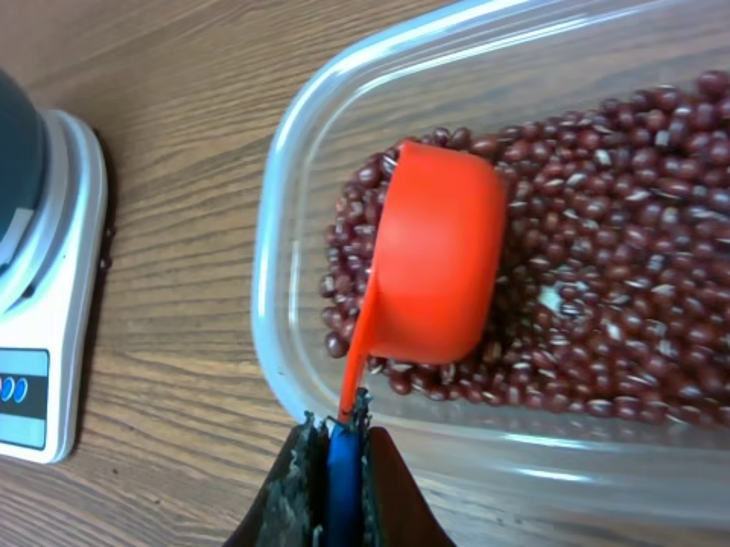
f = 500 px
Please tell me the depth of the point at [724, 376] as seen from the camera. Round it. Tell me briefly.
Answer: The z-distance from the camera to the point at [724, 376] is 12 cm.
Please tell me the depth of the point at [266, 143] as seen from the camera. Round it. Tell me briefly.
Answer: The z-distance from the camera to the point at [266, 143] is 25 cm.
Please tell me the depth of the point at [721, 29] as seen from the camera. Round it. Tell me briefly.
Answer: The z-distance from the camera to the point at [721, 29] is 17 cm.
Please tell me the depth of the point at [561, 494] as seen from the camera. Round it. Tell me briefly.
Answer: The z-distance from the camera to the point at [561, 494] is 16 cm.
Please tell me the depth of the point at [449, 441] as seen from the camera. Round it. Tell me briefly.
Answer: The z-distance from the camera to the point at [449, 441] is 18 cm.
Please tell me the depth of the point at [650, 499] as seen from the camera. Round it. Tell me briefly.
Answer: The z-distance from the camera to the point at [650, 499] is 15 cm.
